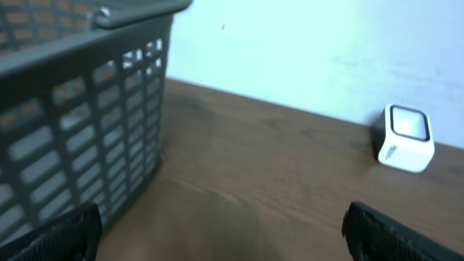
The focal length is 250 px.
Can you tell me how I should move the hand, sideways, vertically and forward or back, to get to the basket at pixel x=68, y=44? 0.091 m to the left; 0.051 m up; 0.087 m forward.
